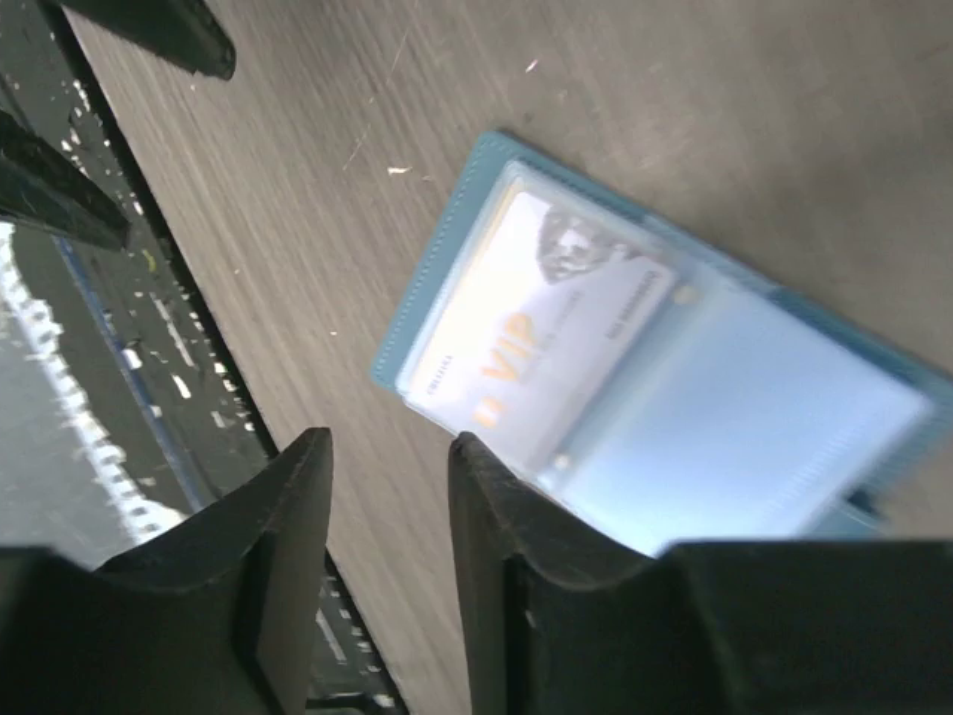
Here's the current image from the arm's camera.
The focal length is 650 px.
the white VIP card at (x=566, y=282) left/right of gripper = right
